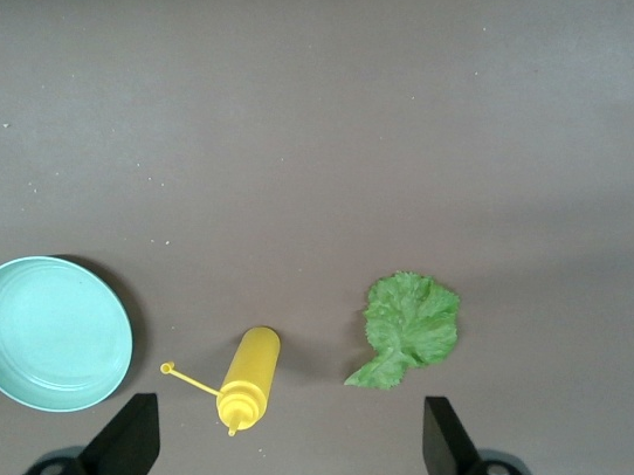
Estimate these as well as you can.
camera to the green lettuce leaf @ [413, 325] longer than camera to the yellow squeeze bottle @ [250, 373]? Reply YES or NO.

YES

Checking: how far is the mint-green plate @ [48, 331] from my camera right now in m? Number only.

0.562

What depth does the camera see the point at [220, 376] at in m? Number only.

0.570

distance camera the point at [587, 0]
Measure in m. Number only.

0.471

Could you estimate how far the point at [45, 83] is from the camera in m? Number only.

0.512

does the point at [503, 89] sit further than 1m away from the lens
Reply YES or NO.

NO

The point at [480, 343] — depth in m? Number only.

0.548

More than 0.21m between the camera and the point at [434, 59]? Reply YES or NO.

YES

